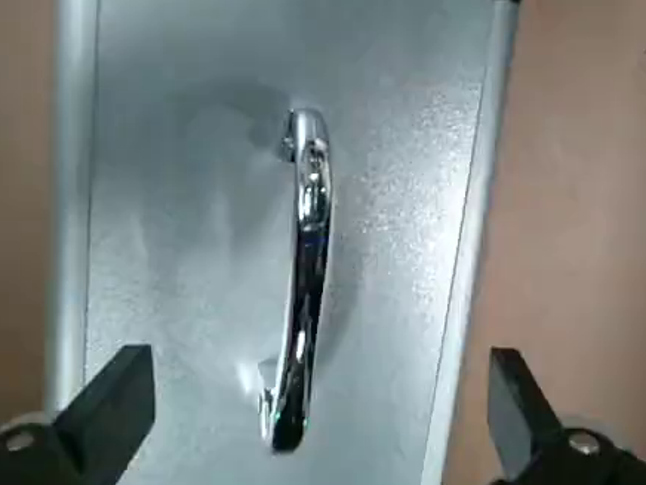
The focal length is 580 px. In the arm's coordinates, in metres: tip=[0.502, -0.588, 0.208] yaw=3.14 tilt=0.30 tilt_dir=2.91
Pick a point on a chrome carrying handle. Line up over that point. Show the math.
Chrome carrying handle: at (285, 402)
Spot straight below the gripper: (322, 351)
Offset right in the image ≈ -0.011 m
Offset up in the image ≈ -0.015 m
Image right, in the arm's axes = (cos(yaw), sin(yaw)) = (cos(3.14), sin(3.14)) = (-1.000, 0.002)
Image up, in the arm's axes = (-sin(yaw), cos(yaw)) = (-0.002, -1.000)
Move = offset right × image right + offset up × image up = -0.011 × (-1.000, 0.002) + (-0.015) × (-0.002, -1.000) = (0.011, 0.015) m
Target = tip + move = (0.502, -0.588) + (0.011, 0.015) = (0.513, -0.573) m
Distance to move = √(0.011² + 0.015²) = 0.019 m
Lined up before the move (within 0.02 m)? 0.019 < 0.02, so yes
